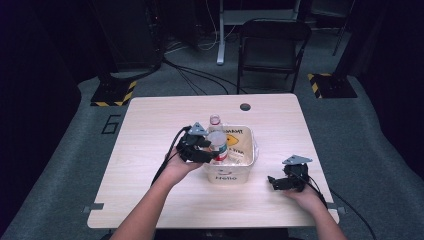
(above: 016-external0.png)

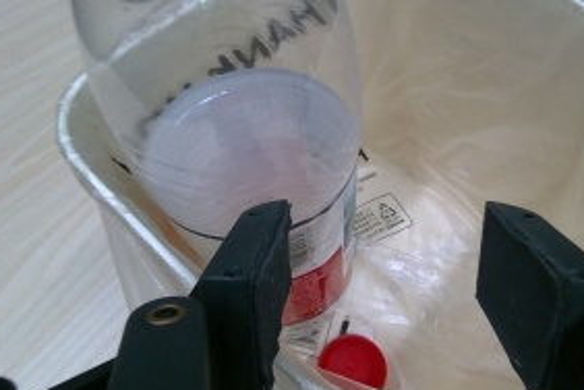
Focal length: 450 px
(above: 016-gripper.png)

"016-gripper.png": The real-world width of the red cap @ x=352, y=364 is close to two centimetres.
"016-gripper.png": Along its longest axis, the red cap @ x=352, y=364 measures three centimetres.
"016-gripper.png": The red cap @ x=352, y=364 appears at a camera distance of twenty-two centimetres.
